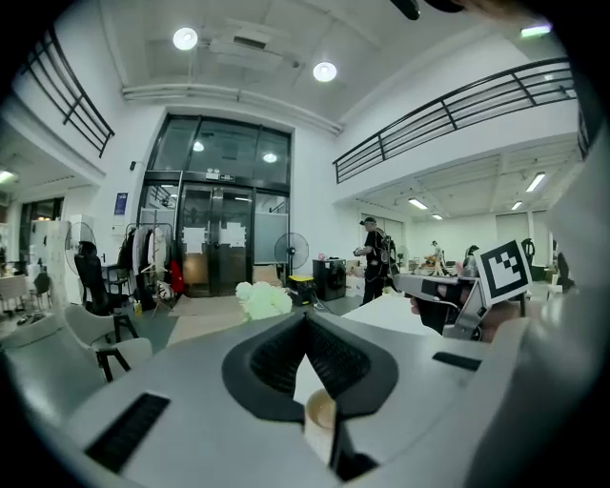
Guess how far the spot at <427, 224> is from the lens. Its depth is about 526.3 cm.
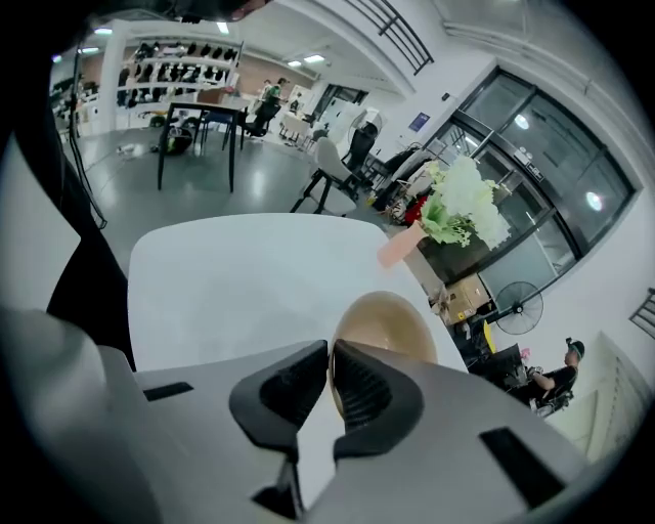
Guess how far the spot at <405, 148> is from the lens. Its depth is about 272.1 cm.
